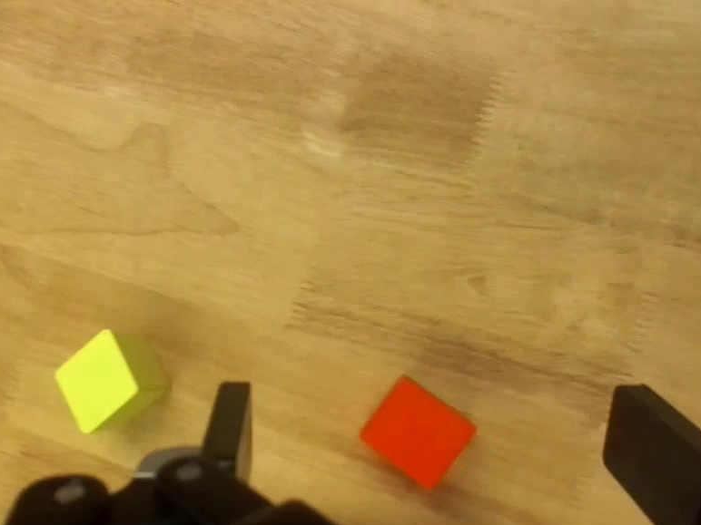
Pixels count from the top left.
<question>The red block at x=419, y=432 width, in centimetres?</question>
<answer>3.2 cm</answer>
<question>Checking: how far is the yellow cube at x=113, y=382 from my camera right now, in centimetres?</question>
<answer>25.6 cm</answer>
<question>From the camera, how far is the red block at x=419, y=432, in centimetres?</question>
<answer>24.1 cm</answer>
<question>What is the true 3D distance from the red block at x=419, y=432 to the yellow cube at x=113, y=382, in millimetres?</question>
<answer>117 mm</answer>
